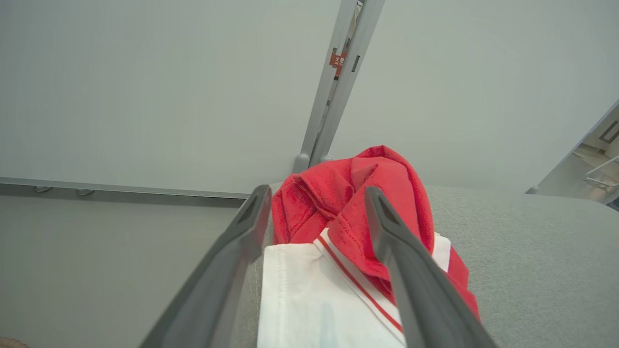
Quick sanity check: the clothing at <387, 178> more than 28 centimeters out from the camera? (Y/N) N
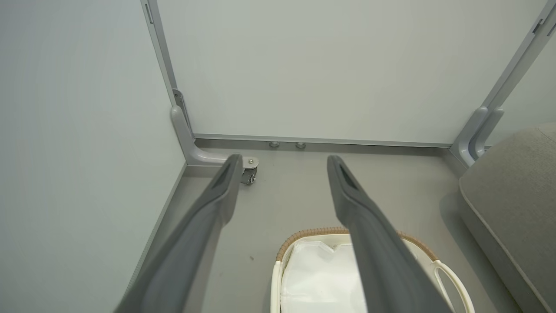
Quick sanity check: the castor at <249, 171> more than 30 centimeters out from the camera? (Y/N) Y
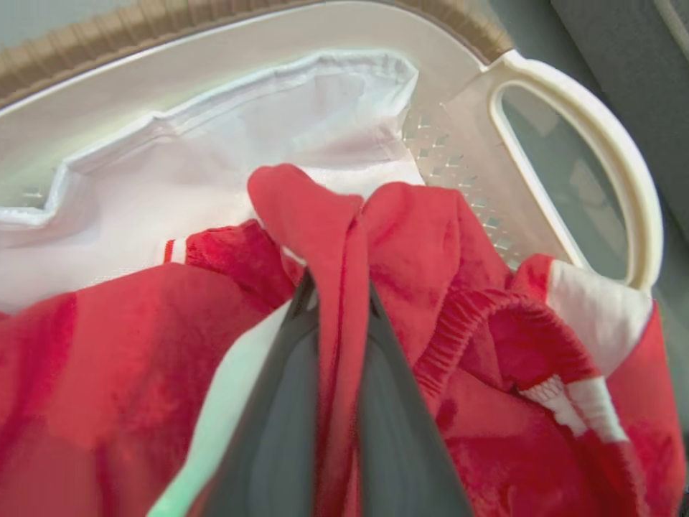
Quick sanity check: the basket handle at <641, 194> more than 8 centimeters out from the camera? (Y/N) Y
